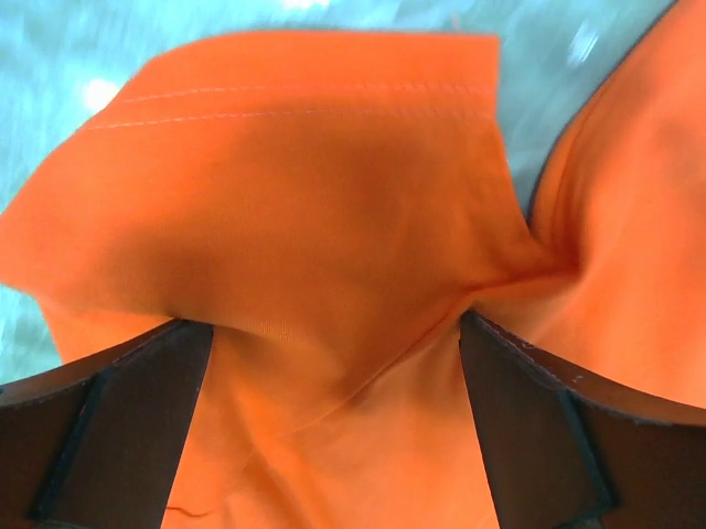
Does the spot at x=310, y=198 fall at a range of less than 10 inches from the camera? Yes or no? Yes
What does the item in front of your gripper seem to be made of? It seems to be made of soft, stitched fabric.
Which one's further back, the surface at x=362, y=468 or the surface at x=159, y=466? The surface at x=362, y=468
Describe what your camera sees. Two dark gripper fingers reach in from the lower corners over a folded, rumpled piece of orange cloth with stitched seams, lying on a shiny blue-green surface.
I want to know how far the surface at x=351, y=39 is from the camera. 5 inches
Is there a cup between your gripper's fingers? No, there's no cup there.
